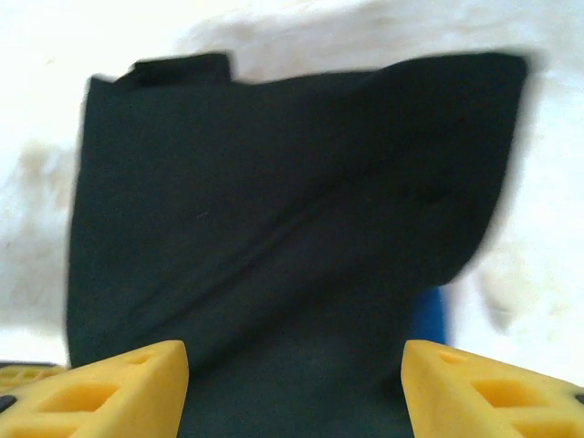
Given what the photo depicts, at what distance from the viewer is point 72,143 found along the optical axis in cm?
34.6

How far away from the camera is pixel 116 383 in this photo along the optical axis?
0.228 feet

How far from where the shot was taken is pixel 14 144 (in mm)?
366

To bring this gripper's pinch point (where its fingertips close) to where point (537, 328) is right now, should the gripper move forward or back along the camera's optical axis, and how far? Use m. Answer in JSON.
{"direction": "forward", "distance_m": 0.136}

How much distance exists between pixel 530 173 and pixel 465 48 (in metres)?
0.101

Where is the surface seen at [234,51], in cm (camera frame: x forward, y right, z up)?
(30.7, -4.9, 14.7)

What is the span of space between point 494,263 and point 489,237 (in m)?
0.017

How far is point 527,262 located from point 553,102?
0.109m

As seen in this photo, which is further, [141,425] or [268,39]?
[268,39]

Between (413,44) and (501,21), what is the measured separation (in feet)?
0.198

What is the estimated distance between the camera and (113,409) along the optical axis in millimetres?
60

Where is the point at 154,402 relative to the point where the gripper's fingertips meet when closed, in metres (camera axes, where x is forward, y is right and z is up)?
(-0.019, -0.029, -0.002)

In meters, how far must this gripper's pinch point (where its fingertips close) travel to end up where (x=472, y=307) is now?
0.192

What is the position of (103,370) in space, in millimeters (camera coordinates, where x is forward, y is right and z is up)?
(74, -39, -31)

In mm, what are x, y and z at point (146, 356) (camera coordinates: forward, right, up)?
(81, -33, -30)

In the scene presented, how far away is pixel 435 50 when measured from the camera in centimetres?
26.3

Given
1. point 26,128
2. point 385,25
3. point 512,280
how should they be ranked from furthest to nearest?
1. point 26,128
2. point 385,25
3. point 512,280

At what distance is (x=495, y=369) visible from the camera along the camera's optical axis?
0.240 ft

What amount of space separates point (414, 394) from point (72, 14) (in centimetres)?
45.2

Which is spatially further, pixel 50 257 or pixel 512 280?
pixel 50 257

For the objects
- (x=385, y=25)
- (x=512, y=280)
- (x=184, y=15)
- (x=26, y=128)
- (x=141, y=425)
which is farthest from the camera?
(x=26, y=128)

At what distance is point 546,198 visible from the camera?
0.235 m

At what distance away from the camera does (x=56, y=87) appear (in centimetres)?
35.8

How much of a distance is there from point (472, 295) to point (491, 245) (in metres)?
0.036

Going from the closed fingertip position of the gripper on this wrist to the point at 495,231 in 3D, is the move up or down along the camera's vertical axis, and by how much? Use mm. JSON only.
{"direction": "up", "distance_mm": 30}

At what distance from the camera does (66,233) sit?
0.338m
